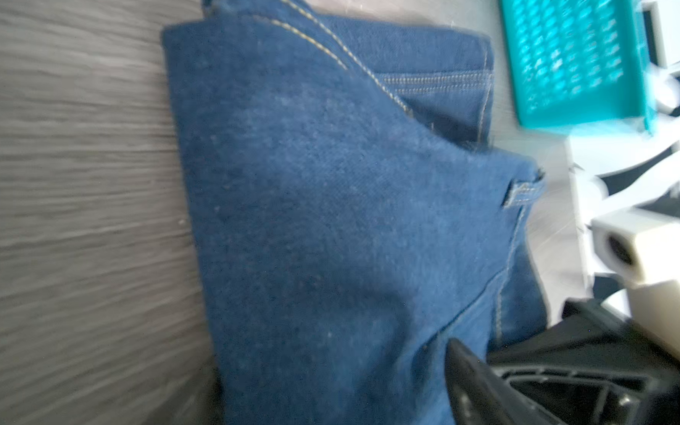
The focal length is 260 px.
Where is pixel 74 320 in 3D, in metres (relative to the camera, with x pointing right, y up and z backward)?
(-0.075, -0.029, -0.072)

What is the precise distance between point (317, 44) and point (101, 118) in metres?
0.071

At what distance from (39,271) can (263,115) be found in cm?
7.2

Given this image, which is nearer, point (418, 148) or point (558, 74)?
point (418, 148)

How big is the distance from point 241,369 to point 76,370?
0.044 m

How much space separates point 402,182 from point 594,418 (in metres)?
0.174

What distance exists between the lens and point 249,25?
0.075 metres

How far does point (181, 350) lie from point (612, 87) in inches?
15.04

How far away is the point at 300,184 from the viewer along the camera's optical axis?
8.0 centimetres

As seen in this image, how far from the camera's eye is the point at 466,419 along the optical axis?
0.078 m

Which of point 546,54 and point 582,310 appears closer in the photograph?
point 582,310

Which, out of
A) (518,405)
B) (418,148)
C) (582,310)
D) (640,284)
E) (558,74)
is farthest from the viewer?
(558,74)

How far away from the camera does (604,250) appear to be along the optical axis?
158mm

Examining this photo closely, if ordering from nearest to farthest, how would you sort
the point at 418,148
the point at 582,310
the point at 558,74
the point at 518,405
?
the point at 518,405 → the point at 418,148 → the point at 582,310 → the point at 558,74

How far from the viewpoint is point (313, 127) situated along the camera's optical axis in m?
0.080

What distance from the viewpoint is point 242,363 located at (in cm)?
8.2

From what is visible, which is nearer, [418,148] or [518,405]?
[518,405]

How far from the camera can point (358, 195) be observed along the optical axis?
0.293ft

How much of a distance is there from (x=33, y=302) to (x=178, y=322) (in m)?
0.036

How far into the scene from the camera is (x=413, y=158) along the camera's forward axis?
0.353 feet

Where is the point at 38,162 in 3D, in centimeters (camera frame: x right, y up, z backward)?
(-8.3, 1.3, -6.9)

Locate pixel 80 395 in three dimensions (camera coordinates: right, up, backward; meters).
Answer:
(-0.073, -0.048, -0.072)

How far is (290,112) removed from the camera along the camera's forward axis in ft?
0.252
